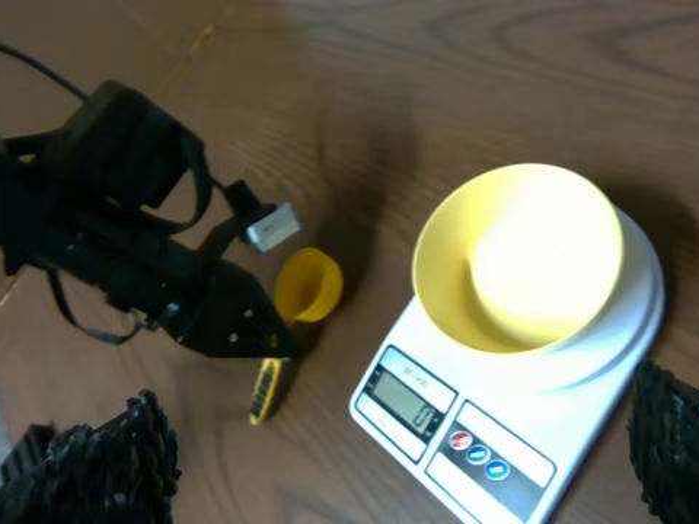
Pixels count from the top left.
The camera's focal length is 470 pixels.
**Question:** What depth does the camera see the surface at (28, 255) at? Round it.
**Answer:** I'd say 12 in.

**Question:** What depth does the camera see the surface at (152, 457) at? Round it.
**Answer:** I'd say 3 in.

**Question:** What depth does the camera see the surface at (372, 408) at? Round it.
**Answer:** I'd say 14 in.

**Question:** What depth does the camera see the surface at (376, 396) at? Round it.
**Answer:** I'd say 14 in.

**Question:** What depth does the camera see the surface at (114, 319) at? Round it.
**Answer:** I'd say 24 in.

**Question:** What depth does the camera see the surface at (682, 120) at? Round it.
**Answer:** I'd say 13 in.

